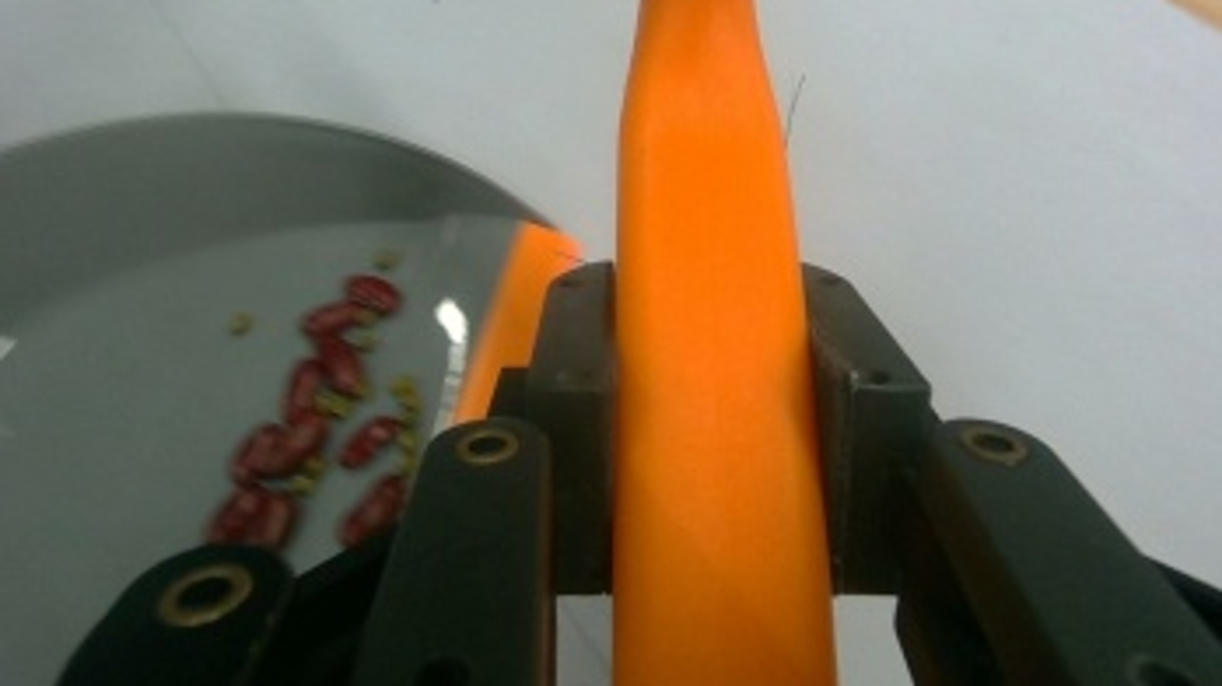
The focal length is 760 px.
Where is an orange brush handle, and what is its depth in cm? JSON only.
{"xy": [723, 547], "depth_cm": 7.5}
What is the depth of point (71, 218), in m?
0.21
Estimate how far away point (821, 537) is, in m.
0.08
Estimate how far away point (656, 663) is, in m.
0.07
